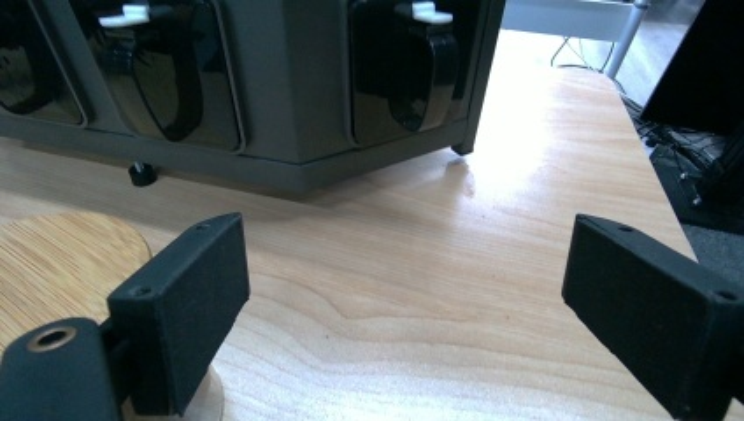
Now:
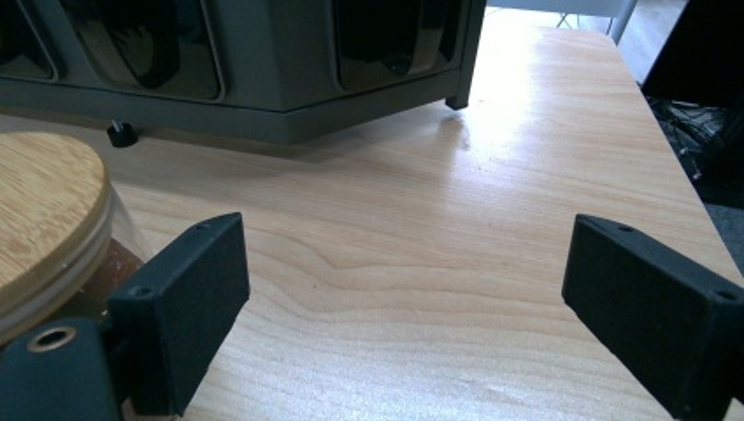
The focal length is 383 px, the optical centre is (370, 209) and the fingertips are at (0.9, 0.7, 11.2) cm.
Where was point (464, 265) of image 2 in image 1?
[468, 318]
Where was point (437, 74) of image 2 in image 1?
[446, 125]
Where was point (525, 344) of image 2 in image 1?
[525, 401]
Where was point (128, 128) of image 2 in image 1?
[149, 169]
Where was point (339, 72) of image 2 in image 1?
[353, 128]
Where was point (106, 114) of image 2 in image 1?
[129, 155]
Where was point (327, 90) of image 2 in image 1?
[341, 143]
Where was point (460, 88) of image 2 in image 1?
[467, 135]
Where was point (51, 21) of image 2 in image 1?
[84, 73]
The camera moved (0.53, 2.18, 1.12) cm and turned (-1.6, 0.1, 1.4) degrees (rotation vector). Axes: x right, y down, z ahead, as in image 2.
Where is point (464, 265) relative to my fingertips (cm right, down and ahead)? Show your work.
In image 1: (468, 318)
Lens distortion: small
Corrected for the turn = (468, 318) rotated by (1.6, -0.1, -1.4) degrees = (469, 304)
Parallax in y = 304 − 265 = 39 px
Pixels from centre = 304 − 209 = 95 px
Depth = (focal length × move down − pixels from centre × move ahead) / parallax = (383 × 2.18 − 95 × 1.12) / 39 = (834.94 − 106.4) / 39 = 728.54 / 39 = 18.7 cm
Right of the camera = (x − centre x) × depth / focal length = (464 − 370) × 18.7 / 383 = 4.6 cm
Down from the camera = (y − centre y) × depth / focal length = (265 − 209) × 18.7 / 383 = 2.7 cm
Offset = (right, down, depth) − fingertips = (4.6, 2.7, 18.7) − (0.9, 0.7, 11.2) = (3.7, 2.0, 7.5) cm
Between the fingers? no
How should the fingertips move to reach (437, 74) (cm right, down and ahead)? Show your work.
In image 1: (446, 125)
Lens distortion: small
Corrected for the turn = (446, 125) rotated by (1.6, -0.1, -1.4) degrees = (444, 112)
Parallax in y = 112 − 74 = 38 px
Pixels from centre = 112 − 209 = -97 px
Depth = (focal length × move down − pixels from centre × move ahead) / parallax = (383 × 2.18 − (-97) × 1.12) / 38 = (834.94 − (-108.64)) / 38 = 943.58 / 38 = 24.8 cm
Right of the camera = (x − centre x) × depth / focal length = (437 − 370) × 24.8 / 383 = 4.3 cm
Down from the camera = (y − centre y) × depth / focal length = (74 − 209) × 24.8 / 383 = -8.7 cm
Offset = (right, down, depth) − fingertips = (4.3, -8.7, 24.8) − (0.9, 0.7, 11.2) = (3.4, -9.4, 13.6) cm
Between the fingers? no
